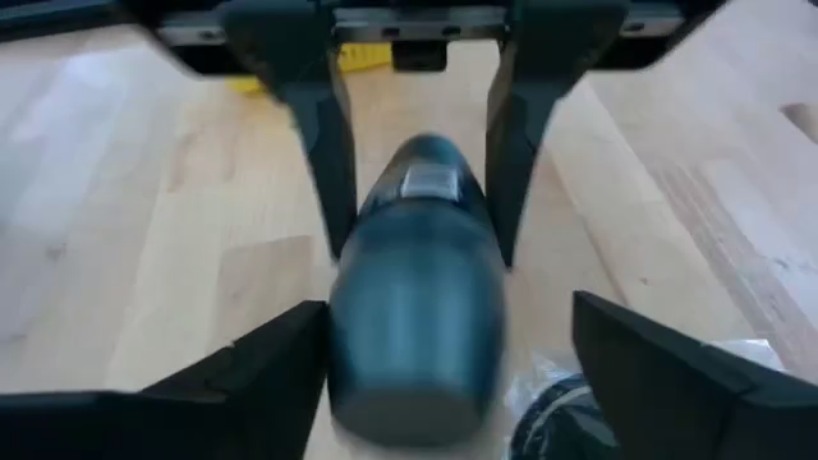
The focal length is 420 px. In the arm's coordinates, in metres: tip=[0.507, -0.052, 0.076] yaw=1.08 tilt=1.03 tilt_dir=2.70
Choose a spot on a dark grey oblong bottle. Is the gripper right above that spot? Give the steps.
Dark grey oblong bottle: at (418, 295)
Where the gripper would land: (450, 306)
Offset right in the picture ≈ -0.007 m
Offset up in the picture ≈ -0.008 m (measured in the arm's xy plane; from this camera angle, the point appears above the landing spot)
Picture right, in the arm's axes = (cos(yaw), sin(yaw)) = (cos(1.08), sin(1.08)) = (0.471, 0.882)
Picture up, in the arm's axes = (-sin(yaw), cos(yaw)) = (-0.882, 0.471)
Move = offset right × picture right + offset up × picture up = -0.007 × (0.471, 0.882) + (-0.008) × (-0.882, 0.471) = (0.004, -0.010) m
Goal = tip + move = (0.507, -0.052) + (0.004, -0.010) = (0.511, -0.062) m
Length of the move = √(0.004² + (-0.010)²) = 0.011 m
Lined up (within 0.02 m)? 0.011 < 0.02, so yes
